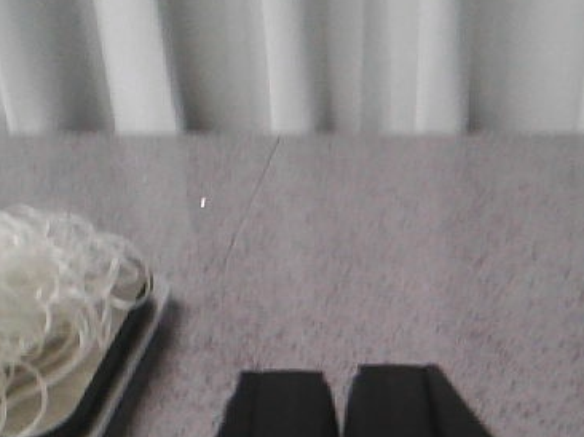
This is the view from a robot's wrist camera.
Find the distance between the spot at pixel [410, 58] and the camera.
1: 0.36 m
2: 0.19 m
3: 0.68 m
3
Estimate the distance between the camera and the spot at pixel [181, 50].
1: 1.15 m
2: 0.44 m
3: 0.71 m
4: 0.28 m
3
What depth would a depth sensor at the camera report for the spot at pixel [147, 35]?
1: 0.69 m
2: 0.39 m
1
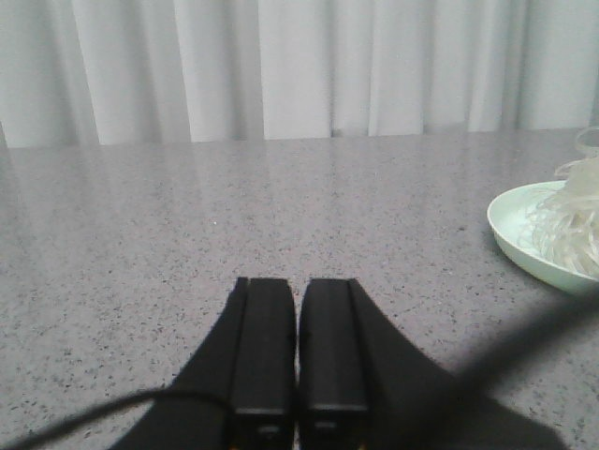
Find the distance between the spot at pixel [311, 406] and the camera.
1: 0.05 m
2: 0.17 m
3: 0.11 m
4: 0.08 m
4
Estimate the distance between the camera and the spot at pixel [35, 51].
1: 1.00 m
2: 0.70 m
2
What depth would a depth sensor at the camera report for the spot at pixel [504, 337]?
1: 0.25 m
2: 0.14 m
1
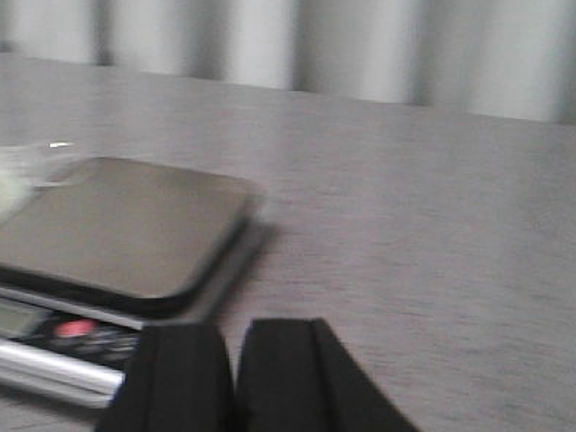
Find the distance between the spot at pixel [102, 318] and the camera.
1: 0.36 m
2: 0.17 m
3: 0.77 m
1
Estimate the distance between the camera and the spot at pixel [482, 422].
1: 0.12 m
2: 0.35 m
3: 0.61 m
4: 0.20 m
2
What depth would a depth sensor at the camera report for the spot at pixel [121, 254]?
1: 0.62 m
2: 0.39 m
2
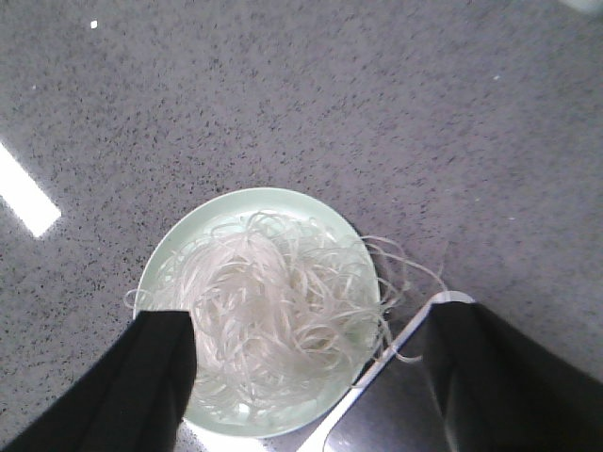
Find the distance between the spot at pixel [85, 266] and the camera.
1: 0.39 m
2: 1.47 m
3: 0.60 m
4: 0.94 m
1
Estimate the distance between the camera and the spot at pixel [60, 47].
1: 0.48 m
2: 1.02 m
1
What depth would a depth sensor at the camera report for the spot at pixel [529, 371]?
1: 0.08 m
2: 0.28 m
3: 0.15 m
1
